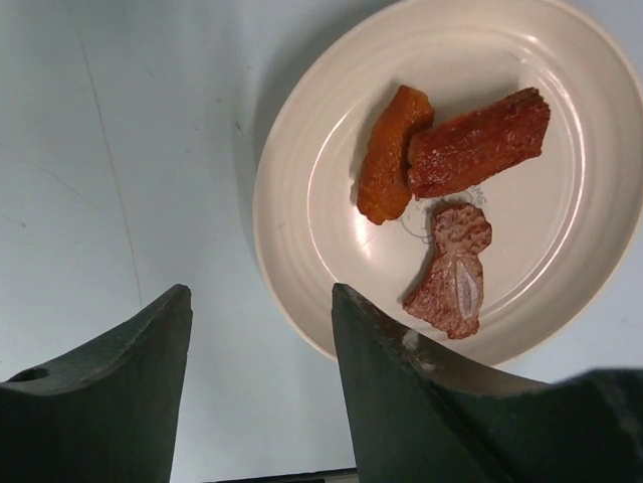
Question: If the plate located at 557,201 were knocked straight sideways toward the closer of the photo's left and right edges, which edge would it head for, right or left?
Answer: Right

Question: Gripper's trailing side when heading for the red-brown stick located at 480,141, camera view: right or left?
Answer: Left

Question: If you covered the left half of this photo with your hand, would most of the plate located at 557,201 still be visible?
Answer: Yes

